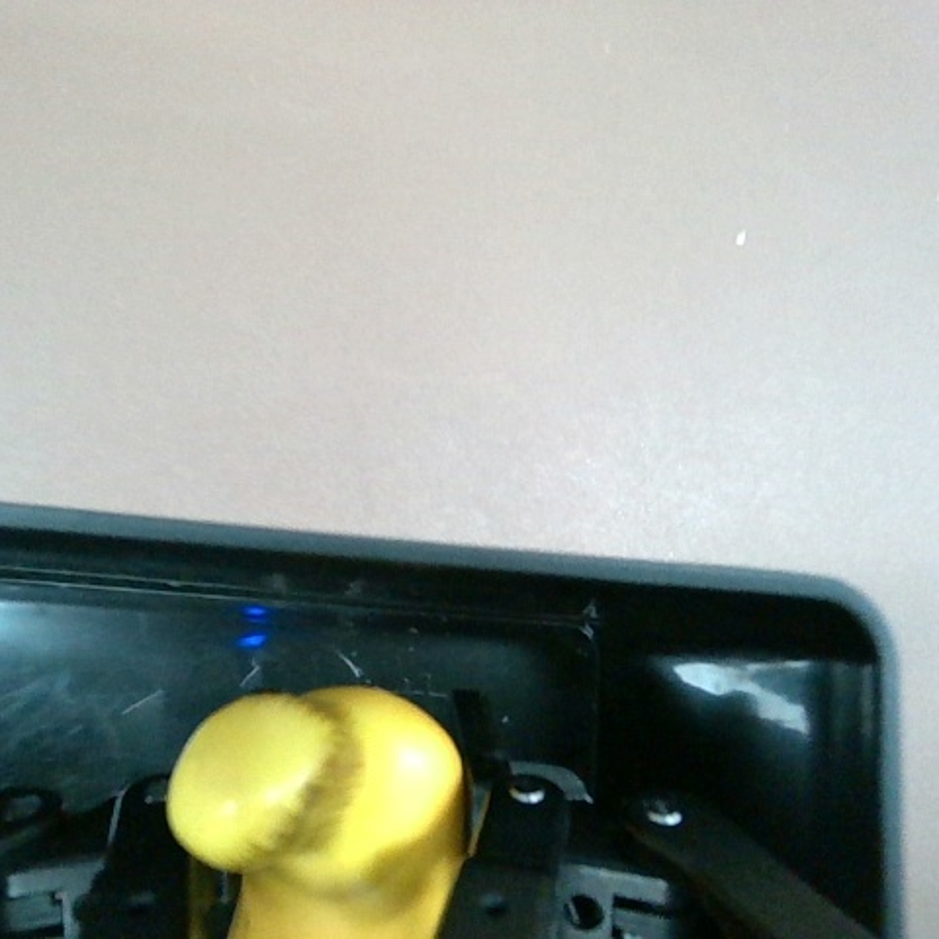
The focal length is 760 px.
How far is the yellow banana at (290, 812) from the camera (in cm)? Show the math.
Actual size ≈ 4.4 cm
Edges: (167, 812), (466, 812)
Size in the image = 466 - 167 = 299 px
Depth = focal length * actual size / size in the image = 760 * 4.4 / 299 = 11.2 cm
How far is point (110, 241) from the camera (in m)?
0.213
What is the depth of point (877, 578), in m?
0.237
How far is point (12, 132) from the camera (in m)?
0.214
